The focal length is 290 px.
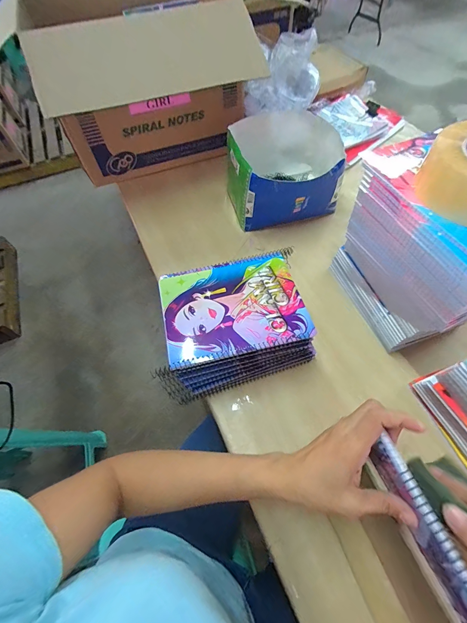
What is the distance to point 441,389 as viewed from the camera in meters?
0.389

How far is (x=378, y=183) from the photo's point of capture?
1.196ft

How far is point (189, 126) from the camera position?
28.22 inches

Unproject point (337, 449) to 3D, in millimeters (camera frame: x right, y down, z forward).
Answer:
(98, 131, 269)

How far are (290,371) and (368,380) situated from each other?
127 millimetres

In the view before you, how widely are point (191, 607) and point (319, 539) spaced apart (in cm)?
20.8

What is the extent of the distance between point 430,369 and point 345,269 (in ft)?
0.711

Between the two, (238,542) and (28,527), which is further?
(238,542)

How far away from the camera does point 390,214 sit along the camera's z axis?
1.171 ft

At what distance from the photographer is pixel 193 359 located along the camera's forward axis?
1.204ft

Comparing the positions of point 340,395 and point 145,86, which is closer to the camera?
point 340,395

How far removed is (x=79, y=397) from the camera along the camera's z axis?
4.915ft

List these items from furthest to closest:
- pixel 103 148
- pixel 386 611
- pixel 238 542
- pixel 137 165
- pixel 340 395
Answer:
pixel 137 165
pixel 103 148
pixel 238 542
pixel 340 395
pixel 386 611

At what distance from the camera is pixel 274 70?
71.7cm

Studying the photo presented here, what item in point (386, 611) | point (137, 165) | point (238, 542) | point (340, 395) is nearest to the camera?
point (386, 611)

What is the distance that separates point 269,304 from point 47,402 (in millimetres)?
1570

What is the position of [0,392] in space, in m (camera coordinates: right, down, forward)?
(-1.261, 0.438, 1.540)

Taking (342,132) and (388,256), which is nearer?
(388,256)

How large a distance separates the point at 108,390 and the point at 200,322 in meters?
1.315

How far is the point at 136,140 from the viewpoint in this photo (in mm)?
697

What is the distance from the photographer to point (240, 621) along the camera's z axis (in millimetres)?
356

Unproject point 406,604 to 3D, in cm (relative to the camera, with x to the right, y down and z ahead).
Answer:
(19.2, 32.5, 31.6)

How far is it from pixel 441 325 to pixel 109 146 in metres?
0.755
